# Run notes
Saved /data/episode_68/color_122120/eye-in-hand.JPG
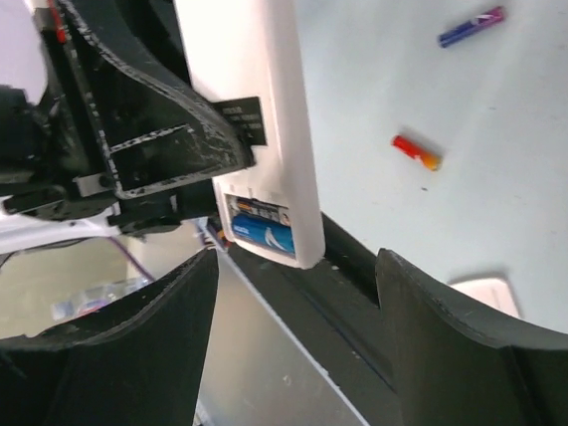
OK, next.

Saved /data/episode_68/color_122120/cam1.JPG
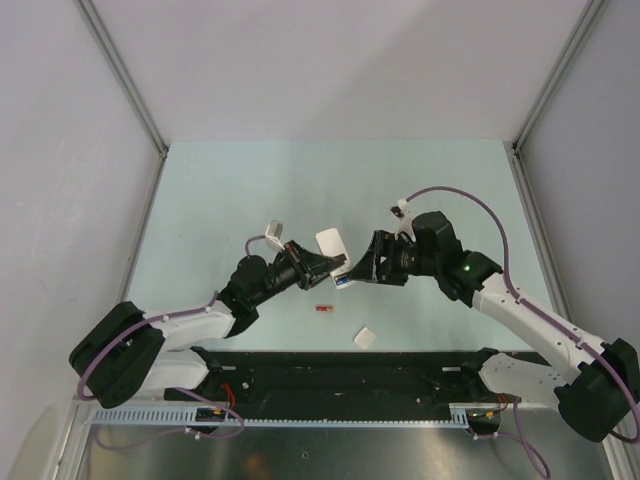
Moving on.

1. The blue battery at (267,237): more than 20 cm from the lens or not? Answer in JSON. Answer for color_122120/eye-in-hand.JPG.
{"answer": false}
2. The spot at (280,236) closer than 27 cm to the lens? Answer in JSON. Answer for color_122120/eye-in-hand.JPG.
{"answer": true}
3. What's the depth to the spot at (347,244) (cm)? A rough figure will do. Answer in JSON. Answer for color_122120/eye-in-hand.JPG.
{"answer_cm": 40}
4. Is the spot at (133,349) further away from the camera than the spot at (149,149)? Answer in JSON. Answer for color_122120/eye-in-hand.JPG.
{"answer": false}
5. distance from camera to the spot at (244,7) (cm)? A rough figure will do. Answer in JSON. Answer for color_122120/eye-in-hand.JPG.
{"answer_cm": 12}
